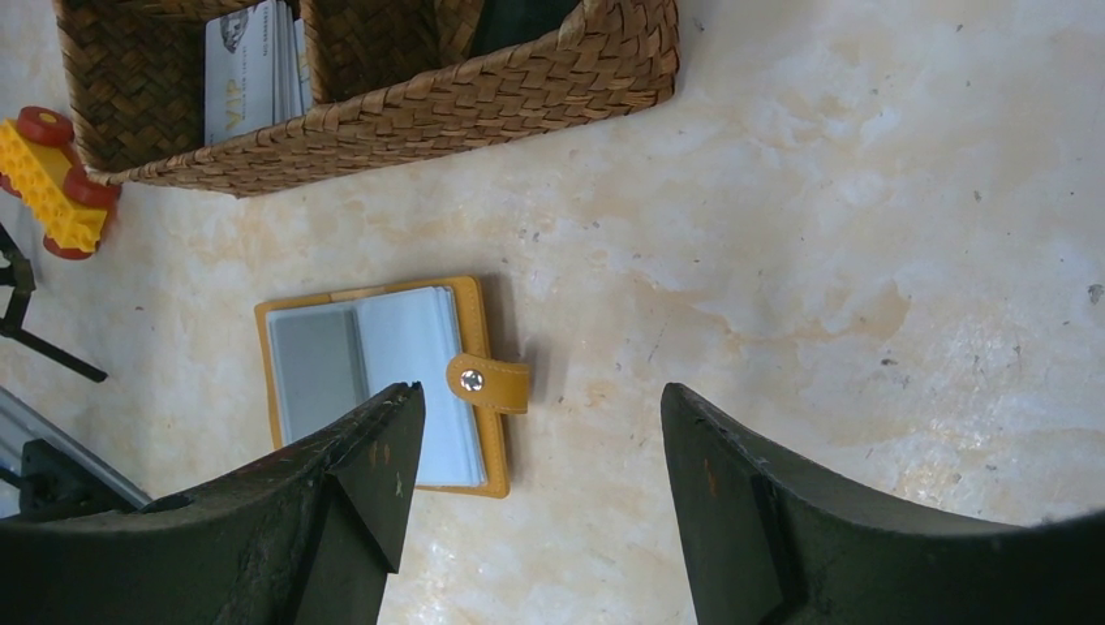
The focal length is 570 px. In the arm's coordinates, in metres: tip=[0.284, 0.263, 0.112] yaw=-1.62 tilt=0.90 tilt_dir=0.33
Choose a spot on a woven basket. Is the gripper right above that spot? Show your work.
Woven basket: at (400, 111)
Spot straight below the gripper: (640, 354)
Error right in the picture ≈ -0.067 m
Error up in the picture ≈ 0.090 m
Picture right, in the arm's axes = (cos(yaw), sin(yaw)) = (cos(-1.62), sin(-1.62)) = (-0.049, -0.999)
Picture up, in the arm's axes = (-sin(yaw), cos(yaw)) = (0.999, -0.049)
Move = error right * picture right + error up * picture up = -0.067 * (-0.049, -0.999) + 0.090 * (0.999, -0.049) = (0.093, 0.063) m
New position = tip + move = (0.284, 0.263) + (0.093, 0.063) = (0.377, 0.326) m
Distance to move = sqrt(0.093^2 + 0.063^2) = 0.112 m
Lined up (within 0.02 m)? 0.112 >= 0.02, so no
